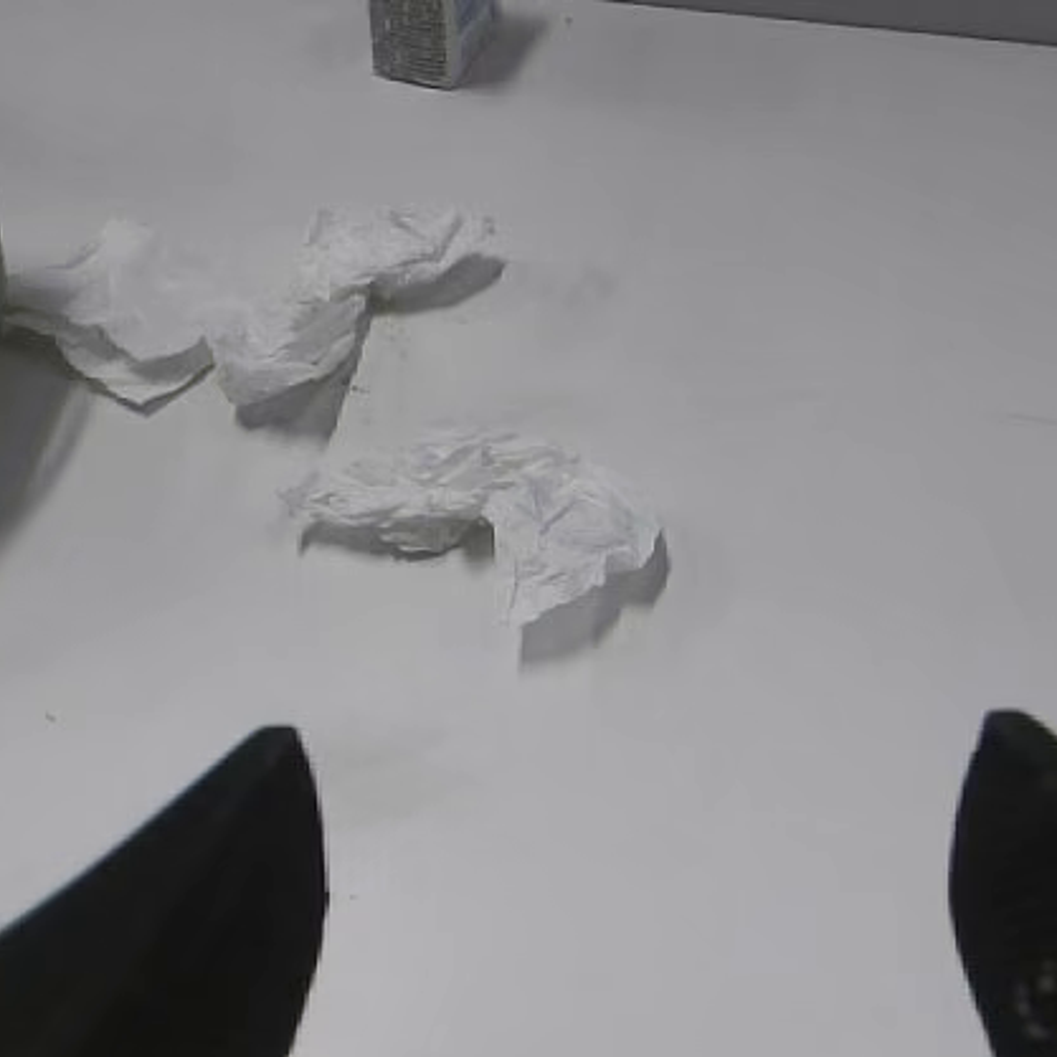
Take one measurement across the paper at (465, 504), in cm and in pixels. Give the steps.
True size ≈ 10.0 cm
Edge pixels: (355, 458), (623, 572)
Size in pixels = √((623 − 355)² + (572 − 458)²) = 291 px
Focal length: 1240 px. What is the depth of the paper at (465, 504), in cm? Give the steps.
Distance from the camera = focal length × true size / size in pixels = 1240 × 10.0 / 291 = 42.6 cm
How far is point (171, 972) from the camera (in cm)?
8.5
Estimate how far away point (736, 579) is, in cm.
40.3
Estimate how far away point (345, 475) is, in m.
0.42
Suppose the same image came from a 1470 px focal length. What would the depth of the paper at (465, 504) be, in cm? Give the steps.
Distance from the camera = focal length × true size / size in pixels = 1470 × 10.0 / 291 = 50.5 cm
